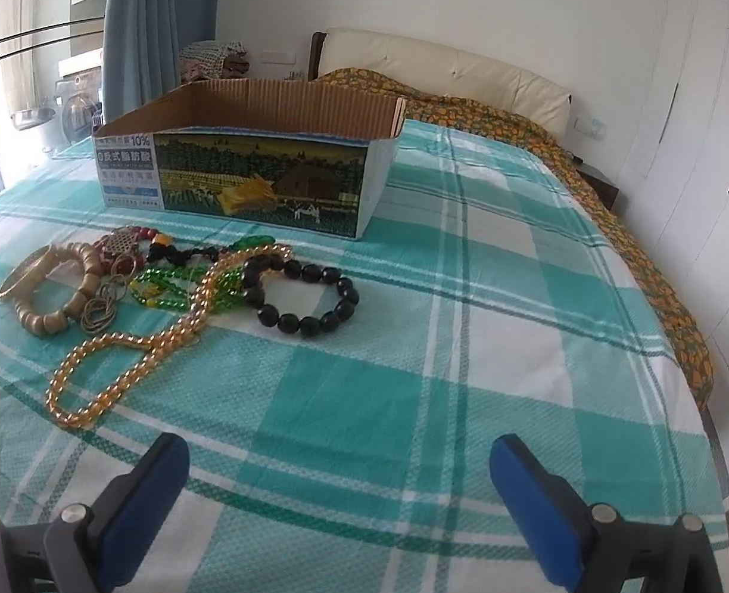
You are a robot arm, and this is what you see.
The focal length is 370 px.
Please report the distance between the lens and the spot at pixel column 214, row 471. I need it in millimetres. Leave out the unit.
140
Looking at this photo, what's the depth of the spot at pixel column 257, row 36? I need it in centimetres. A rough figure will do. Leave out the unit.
208
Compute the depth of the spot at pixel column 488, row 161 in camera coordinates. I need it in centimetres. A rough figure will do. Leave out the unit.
57
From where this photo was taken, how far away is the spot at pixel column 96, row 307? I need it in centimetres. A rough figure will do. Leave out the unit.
20
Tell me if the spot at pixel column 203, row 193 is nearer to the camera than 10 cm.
No
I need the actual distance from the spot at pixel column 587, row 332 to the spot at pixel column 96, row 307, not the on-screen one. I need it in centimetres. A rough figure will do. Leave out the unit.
36
